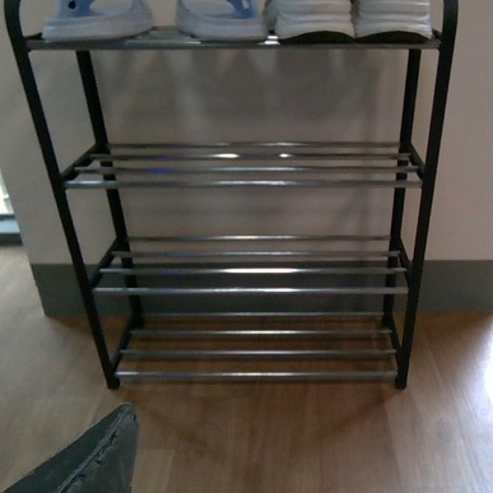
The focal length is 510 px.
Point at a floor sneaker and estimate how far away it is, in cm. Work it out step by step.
Pixel: (300, 19)
Opposite edges: (265, 20), (350, 20)
Apparent size = 350 − 265 = 85 px
Real size ≈ 10.0 cm
Distance from the camera = focal length × real size / apparent size = 510 × 10.0 / 85 = 60.0 cm
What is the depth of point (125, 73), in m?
0.84
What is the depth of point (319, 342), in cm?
103.2
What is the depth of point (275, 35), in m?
0.59
